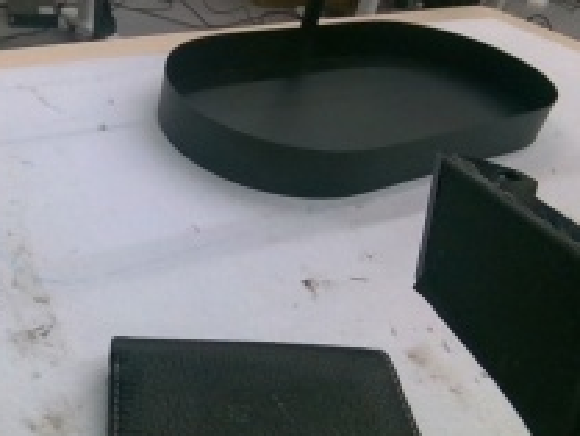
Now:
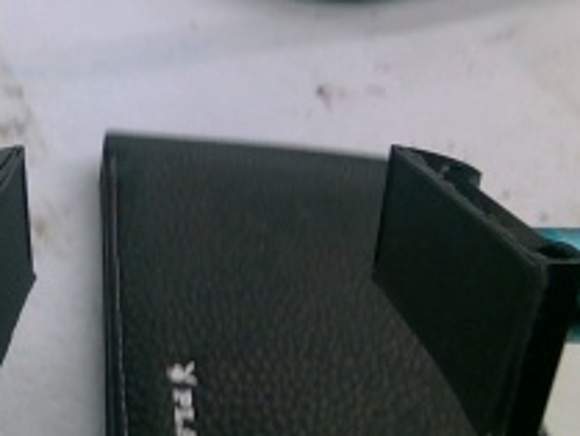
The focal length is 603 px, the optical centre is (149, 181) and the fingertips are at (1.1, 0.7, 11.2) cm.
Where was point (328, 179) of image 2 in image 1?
[303, 369]
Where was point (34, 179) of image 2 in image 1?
[54, 376]
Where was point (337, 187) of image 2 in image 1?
[310, 377]
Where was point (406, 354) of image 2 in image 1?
out of view
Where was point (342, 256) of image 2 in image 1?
out of view
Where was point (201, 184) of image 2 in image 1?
[190, 380]
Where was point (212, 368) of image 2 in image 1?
out of view
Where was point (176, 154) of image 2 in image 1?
[174, 353]
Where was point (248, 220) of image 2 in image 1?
[230, 413]
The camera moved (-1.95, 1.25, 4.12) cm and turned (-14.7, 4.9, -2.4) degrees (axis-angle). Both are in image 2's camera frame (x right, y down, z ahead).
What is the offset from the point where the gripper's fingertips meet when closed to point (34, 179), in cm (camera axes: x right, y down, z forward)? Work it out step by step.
In image 1: (54, 376)
Lens distortion: small
Corrected for the turn = (54, 376) rotated by (14.7, -4.9, 2.4) degrees = (1, 212)
Parallax in x = 1 - 34 = -33 px
Pixels from centre = 1 - 149 = -148 px
Depth = (focal length * move right - pixels from centre * move ahead) / parallax = (603 * (-1.95) - (-148) * 4.12) / (-33) = (-1175.85 - (-609.76)) / (-33) = -566.09 / (-33) = 17.2 cm
Right of the camera = (x - centre x) * depth / focal length = (34 - 149) * 17.2 / 603 = -3.3 cm
Down from the camera = (y - centre y) * depth / focal length = (179 - 181) * 17.2 / 603 = -0.1 cm
Offset = (right, down, depth) - fingertips = (-3.3, -0.1, 17.2) - (1.1, 0.7, 11.2) = (-4.4, -0.8, 6.0) cm
Between the fingers? no
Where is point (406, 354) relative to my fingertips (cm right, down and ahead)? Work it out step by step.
In image 1: out of view, so can't triangulate
Depth by eye ~ 14.7 cm
Right of the camera = (x - centre x) * depth / focal length = (406 - 149) * 14.7 / 603 = 6.3 cm
Down from the camera = (y - centre y) * depth / focal length = (354 - 181) * 14.7 / 603 = 4.2 cm
Offset = (right, down, depth) - fingertips = (6.3, 4.2, 14.7) - (1.1, 0.7, 11.2) = (5.2, 3.5, 3.5) cm
Between the fingers? no
